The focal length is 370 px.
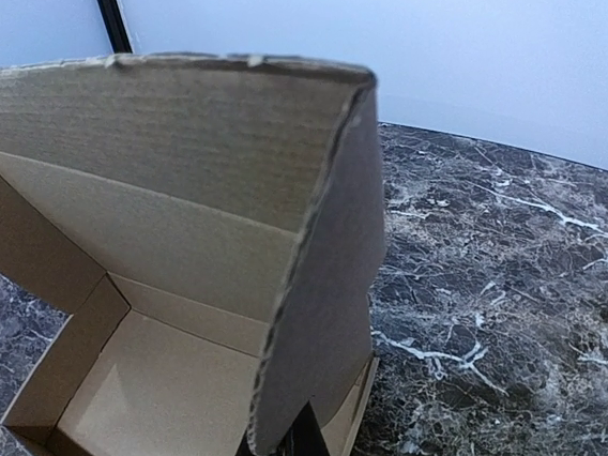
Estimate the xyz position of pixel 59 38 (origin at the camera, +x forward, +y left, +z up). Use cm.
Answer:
(54.7, 48.3, 37.9)

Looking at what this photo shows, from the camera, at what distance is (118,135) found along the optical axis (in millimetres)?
89

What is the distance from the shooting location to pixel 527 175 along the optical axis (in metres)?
0.454

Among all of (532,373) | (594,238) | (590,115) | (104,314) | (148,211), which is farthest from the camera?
(590,115)

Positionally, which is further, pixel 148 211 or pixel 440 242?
pixel 440 242

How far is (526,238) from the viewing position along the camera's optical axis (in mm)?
376

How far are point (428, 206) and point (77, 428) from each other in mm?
449

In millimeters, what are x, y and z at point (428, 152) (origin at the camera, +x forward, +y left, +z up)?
(506, -182, 108)

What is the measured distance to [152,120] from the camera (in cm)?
7.7

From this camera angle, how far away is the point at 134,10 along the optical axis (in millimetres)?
622

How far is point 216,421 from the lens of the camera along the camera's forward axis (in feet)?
0.878

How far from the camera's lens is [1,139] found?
0.127 m

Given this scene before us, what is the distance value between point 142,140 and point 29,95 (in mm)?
48

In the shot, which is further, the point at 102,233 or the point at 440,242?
the point at 440,242

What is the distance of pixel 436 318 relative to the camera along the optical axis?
0.323 metres

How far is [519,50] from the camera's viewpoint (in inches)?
16.90

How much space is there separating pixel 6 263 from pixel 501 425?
1.315 feet

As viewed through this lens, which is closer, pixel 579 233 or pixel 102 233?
pixel 102 233

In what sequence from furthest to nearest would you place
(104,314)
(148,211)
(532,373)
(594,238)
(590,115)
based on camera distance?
(590,115), (594,238), (104,314), (532,373), (148,211)

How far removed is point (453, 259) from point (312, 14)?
1.409ft

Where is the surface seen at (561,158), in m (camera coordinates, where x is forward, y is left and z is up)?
(0.479, -0.411, 0.105)

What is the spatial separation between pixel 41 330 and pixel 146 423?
0.629 feet

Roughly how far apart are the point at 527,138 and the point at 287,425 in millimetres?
601
